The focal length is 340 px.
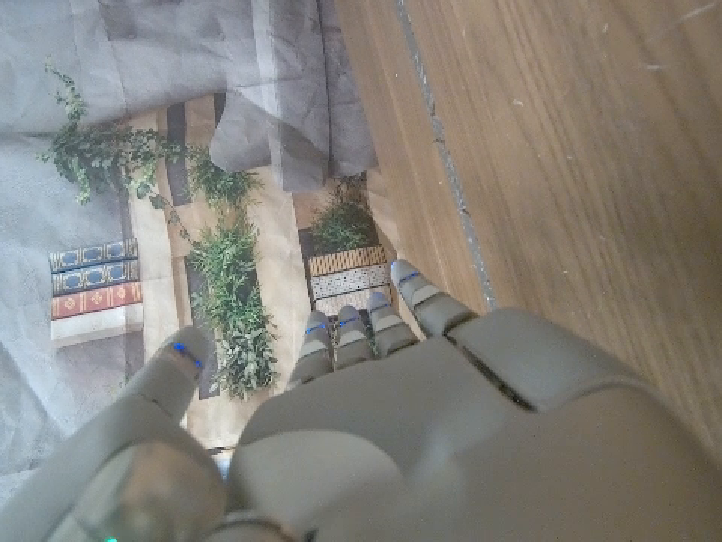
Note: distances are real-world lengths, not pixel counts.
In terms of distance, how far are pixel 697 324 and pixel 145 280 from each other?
57.7 centimetres

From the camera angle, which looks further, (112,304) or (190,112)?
(190,112)

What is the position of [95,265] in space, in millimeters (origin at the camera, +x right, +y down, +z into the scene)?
(-408, -7, 491)

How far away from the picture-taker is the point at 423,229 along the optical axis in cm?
39.4

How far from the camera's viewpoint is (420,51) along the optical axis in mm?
278

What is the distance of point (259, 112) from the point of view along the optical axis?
56.9 centimetres

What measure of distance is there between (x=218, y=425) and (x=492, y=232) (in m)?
0.43

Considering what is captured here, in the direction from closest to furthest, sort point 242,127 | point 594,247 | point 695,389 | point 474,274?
point 695,389, point 594,247, point 474,274, point 242,127

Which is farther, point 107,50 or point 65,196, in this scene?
point 107,50

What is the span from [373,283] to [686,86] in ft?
1.38

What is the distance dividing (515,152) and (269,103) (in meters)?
0.49

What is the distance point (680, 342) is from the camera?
126 mm

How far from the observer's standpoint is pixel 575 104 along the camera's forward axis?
0.472 feet

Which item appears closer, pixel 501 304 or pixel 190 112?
pixel 501 304

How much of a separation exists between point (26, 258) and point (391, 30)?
1.982 feet

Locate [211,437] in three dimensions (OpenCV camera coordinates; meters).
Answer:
(-0.211, 0.215, 0.456)

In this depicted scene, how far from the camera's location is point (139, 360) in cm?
47.2

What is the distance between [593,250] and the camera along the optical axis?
15.4 cm

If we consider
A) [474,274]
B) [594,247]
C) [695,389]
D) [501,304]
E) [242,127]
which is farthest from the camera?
[242,127]

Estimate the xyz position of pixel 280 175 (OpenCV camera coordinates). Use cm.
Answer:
(-12.6, -13.5, 51.7)

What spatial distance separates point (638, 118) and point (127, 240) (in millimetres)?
591

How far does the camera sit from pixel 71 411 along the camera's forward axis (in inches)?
17.97

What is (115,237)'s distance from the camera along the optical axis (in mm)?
499
